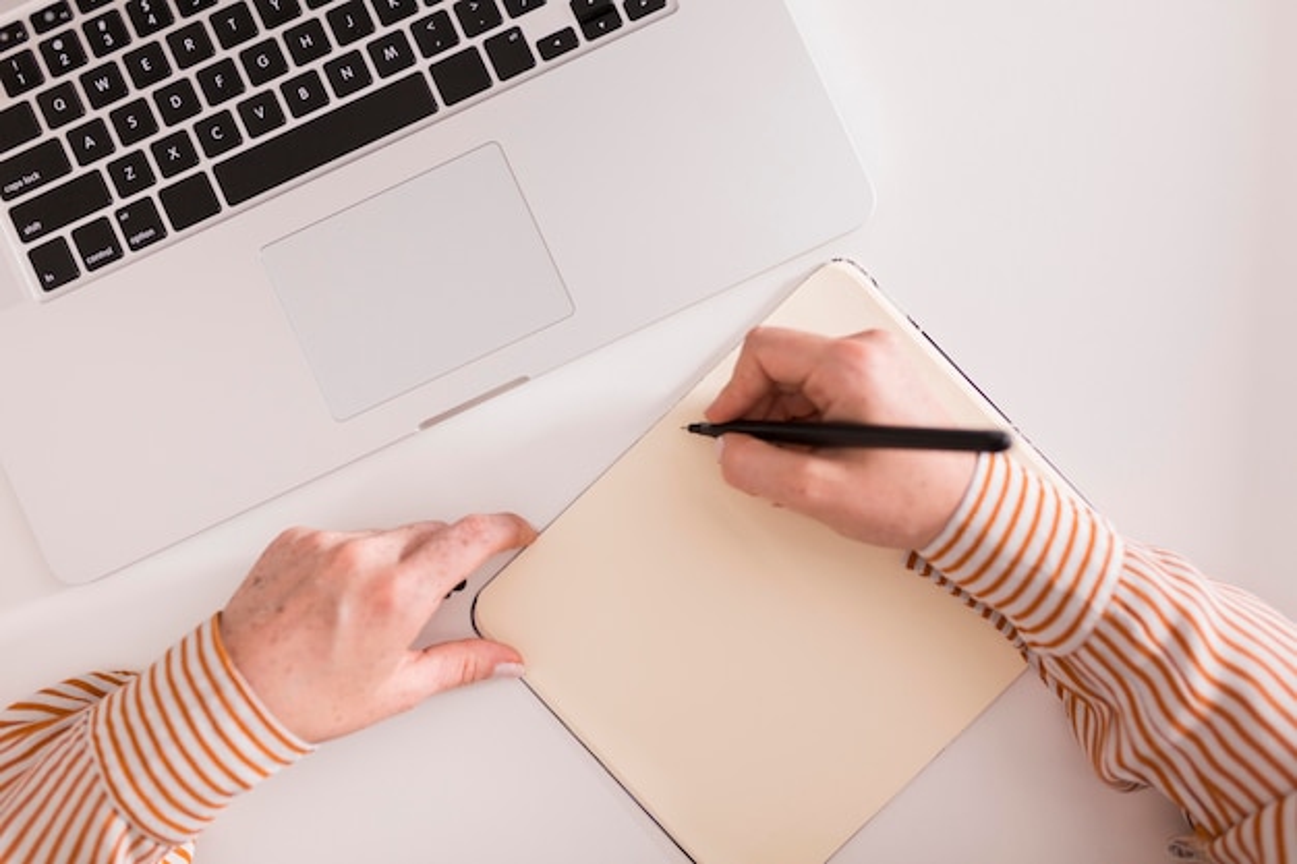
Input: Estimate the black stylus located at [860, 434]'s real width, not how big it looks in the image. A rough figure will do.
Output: 8 mm or so.
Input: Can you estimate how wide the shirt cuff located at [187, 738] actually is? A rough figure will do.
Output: Approximately 71 mm.
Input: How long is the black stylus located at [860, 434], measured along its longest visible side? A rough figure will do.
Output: It comes to about 121 mm.
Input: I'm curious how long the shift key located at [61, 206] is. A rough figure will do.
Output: I'd guess 41 mm.
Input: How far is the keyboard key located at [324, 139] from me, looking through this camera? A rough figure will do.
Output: 681 mm, roughly.
